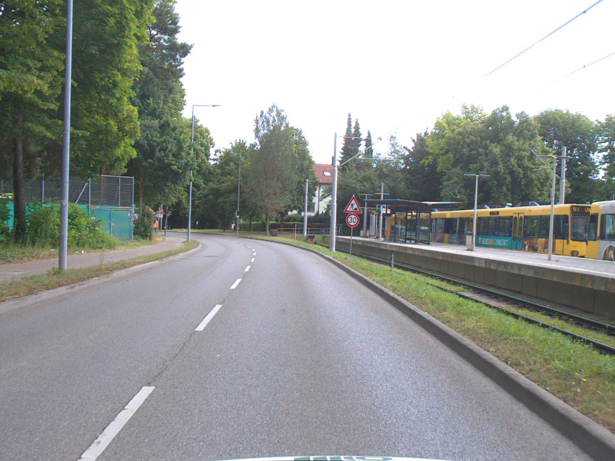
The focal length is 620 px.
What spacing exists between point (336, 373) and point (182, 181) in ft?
123

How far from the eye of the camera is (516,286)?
74.0ft

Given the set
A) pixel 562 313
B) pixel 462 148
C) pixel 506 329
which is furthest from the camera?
pixel 462 148

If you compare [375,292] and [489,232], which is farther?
[489,232]

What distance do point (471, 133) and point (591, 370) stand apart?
63.1m

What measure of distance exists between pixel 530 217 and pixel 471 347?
30.1 m

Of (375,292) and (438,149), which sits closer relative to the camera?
(375,292)

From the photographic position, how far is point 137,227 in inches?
1674

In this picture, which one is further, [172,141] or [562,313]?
[172,141]

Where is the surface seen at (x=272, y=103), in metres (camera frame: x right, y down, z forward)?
(-3.99, -13.94, 71.17)

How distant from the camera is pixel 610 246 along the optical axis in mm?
26660

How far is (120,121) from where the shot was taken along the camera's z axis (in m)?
20.5

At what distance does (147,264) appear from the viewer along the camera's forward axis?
2144cm

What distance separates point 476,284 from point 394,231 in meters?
28.5

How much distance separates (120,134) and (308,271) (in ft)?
26.3

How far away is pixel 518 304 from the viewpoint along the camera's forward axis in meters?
17.5

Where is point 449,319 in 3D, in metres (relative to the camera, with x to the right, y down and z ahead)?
(2.10, 1.26, 9.22)

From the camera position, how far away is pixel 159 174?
42.0 meters

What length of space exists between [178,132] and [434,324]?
119 ft

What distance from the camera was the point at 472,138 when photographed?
65.9m

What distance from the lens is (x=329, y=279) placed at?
18.1m

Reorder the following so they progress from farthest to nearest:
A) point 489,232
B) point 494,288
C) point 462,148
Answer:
1. point 462,148
2. point 489,232
3. point 494,288

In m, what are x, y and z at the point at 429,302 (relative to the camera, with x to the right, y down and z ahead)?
(2.21, 1.25, 11.27)
